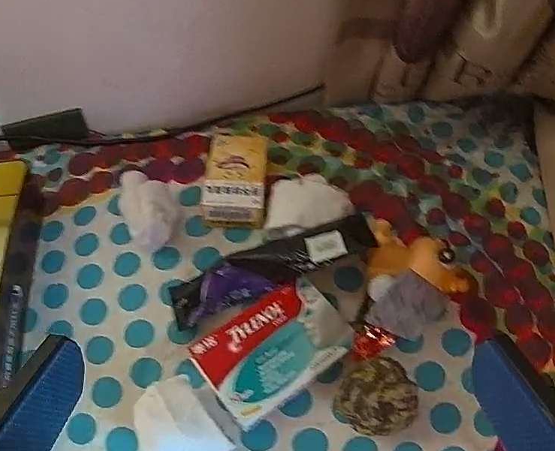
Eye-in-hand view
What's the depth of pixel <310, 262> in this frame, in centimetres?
32.0
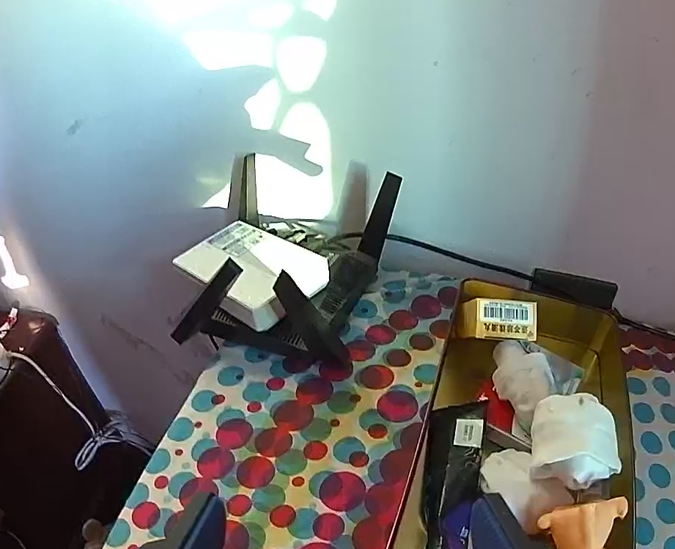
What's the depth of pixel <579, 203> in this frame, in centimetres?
40.6
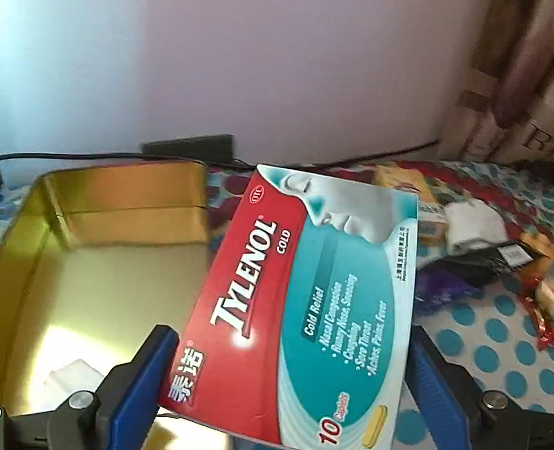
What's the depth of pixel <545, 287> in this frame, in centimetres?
23.0
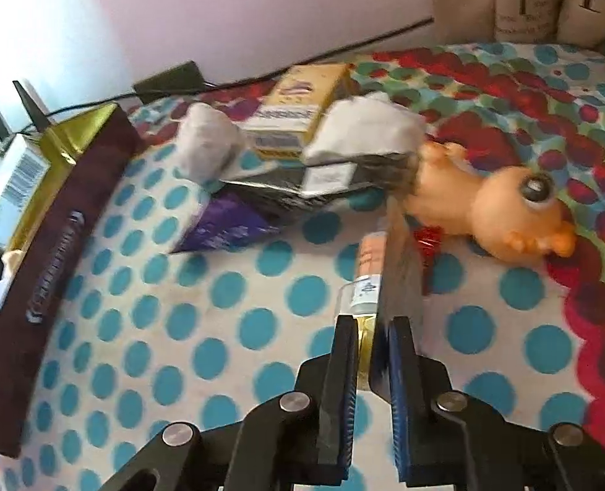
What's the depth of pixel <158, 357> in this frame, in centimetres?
21.2
